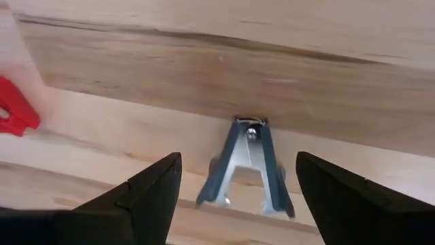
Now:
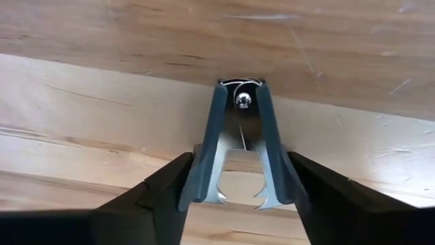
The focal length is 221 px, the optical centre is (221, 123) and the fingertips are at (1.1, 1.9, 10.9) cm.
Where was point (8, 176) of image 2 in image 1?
[75, 180]
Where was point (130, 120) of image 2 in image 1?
[171, 140]
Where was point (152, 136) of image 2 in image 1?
[185, 153]
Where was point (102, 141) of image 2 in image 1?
[150, 156]
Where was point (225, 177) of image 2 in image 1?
[244, 189]
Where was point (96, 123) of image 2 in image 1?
[147, 142]
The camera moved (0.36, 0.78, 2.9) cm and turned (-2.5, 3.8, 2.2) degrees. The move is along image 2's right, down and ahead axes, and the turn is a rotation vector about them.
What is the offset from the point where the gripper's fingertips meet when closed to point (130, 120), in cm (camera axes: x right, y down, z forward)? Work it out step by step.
In image 1: (171, 140)
Lens distortion: small
With the camera's turn undone = (171, 140) rotated by (2.5, -3.8, -2.2) degrees = (156, 133)
Disparity in x = 156 - 130 = 26 px
Pixels from centre = 156 - 221 = -65 px
Depth = (focal length * move right - pixels from centre * move ahead) / disparity = (221 * 0.36 - (-65) * 2.9) / 26 = (79.56 - (-188.5)) / 26 = 268.06 / 26 = 10.3 cm
Right of the camera = (x - centre x) * depth / focal length = (130 - 221) * 10.3 / 221 = -4.2 cm
Down from the camera = (y - centre y) * depth / focal length = (120 - 123) * 10.3 / 221 = -0.1 cm
Offset = (right, down, depth) - fingertips = (-4.2, -0.1, 10.3) - (1.1, 1.9, 10.9) = (-5.3, -2.0, -0.6) cm
Between the fingers? no
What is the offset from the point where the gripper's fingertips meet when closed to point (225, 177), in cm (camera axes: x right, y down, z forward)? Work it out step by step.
In image 1: (244, 189)
Lens distortion: small
With the camera's turn undone = (244, 189) rotated by (2.5, -3.8, -2.2) degrees = (231, 178)
Disparity in x = 231 - 225 = 6 px, too small to triangulate
Depth ≈ 12.0 cm
Right of the camera = (x - centre x) * depth / focal length = (225 - 221) * 12.0 / 221 = 0.2 cm
Down from the camera = (y - centre y) * depth / focal length = (177 - 123) * 12.0 / 221 = 2.9 cm
Offset = (right, down, depth) - fingertips = (0.2, 2.9, 12.0) - (1.1, 1.9, 10.9) = (-0.9, 1.0, 1.1) cm
Between the fingers? maybe
